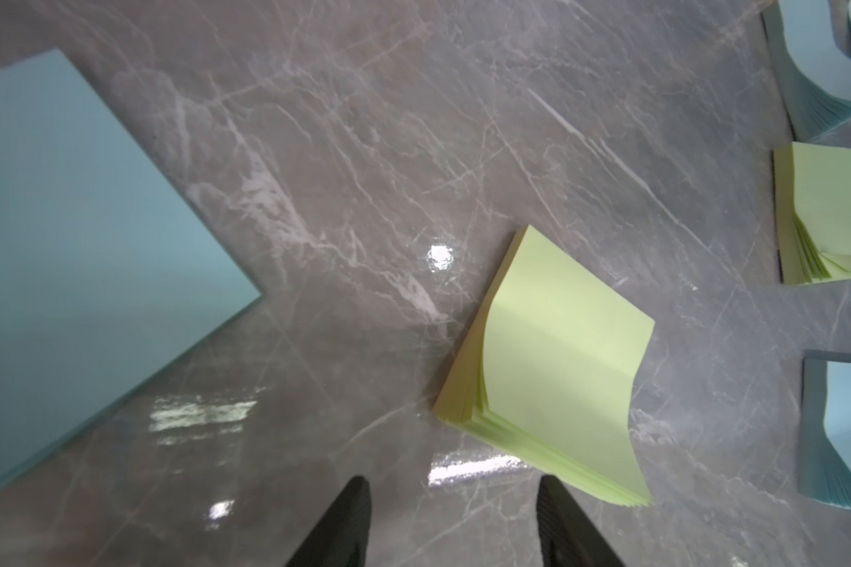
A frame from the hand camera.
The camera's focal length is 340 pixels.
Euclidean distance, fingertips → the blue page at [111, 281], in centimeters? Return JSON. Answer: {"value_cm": 10.7}
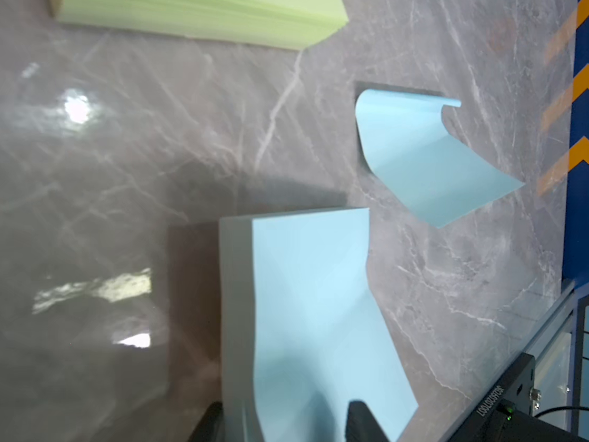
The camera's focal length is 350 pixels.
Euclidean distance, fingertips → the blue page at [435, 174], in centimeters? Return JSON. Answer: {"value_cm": 12.0}
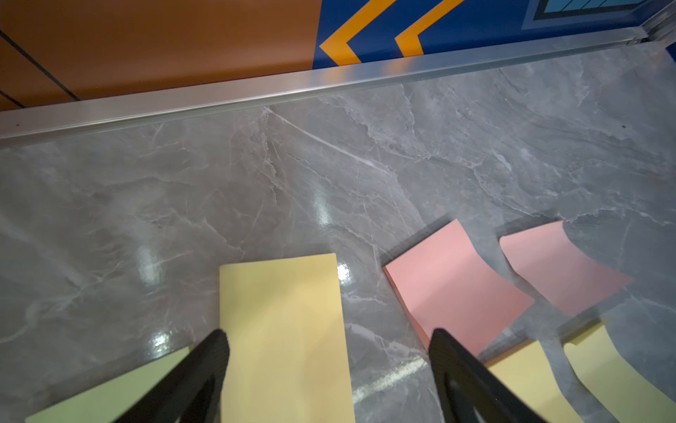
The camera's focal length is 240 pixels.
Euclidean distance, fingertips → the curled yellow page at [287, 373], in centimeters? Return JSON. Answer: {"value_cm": 6.8}
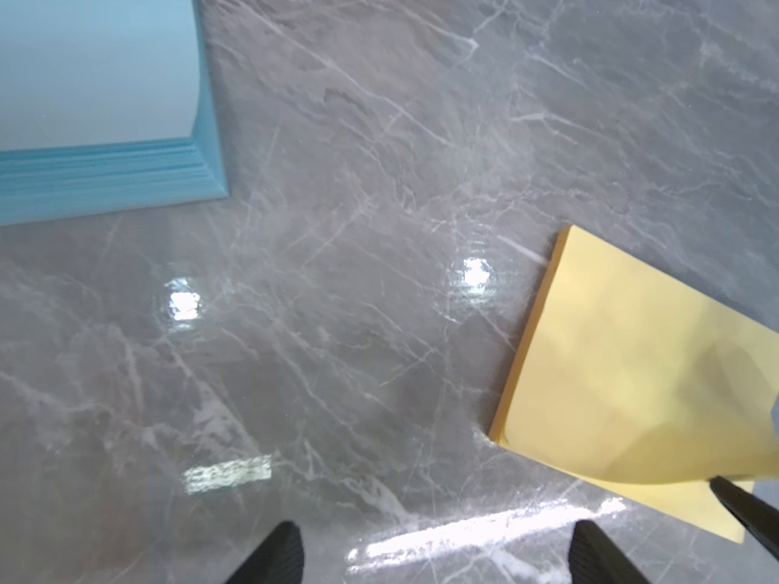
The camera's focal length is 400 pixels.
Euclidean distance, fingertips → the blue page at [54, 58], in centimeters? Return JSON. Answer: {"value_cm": 16.3}
